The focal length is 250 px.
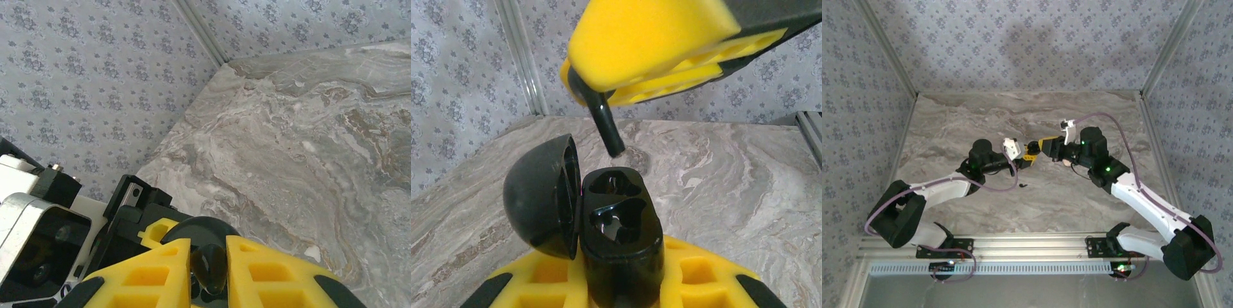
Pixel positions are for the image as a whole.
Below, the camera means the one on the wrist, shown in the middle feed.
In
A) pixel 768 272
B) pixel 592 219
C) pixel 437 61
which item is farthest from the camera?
pixel 437 61

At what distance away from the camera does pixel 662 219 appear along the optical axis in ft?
1.203

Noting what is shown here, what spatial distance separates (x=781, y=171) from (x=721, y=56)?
43.1 centimetres

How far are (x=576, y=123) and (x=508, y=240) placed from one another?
373mm

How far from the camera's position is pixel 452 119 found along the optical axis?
0.567m

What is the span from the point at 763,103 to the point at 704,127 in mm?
172

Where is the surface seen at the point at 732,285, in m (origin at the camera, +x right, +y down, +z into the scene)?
(0.025, 0.029, 0.056)

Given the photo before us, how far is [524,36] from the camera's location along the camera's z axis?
2.323 feet

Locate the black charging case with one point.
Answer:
(620,237)

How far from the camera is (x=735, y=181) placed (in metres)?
0.417

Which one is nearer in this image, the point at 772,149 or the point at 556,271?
the point at 556,271

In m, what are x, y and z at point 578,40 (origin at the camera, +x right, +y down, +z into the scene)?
(-0.011, -0.030, 0.066)

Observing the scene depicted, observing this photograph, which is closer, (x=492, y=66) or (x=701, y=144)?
(x=701, y=144)

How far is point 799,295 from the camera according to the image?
261 millimetres

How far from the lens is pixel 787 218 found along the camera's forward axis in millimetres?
343

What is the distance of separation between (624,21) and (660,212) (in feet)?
1.132

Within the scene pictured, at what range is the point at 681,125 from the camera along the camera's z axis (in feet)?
1.967

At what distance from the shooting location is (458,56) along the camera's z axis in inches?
22.37
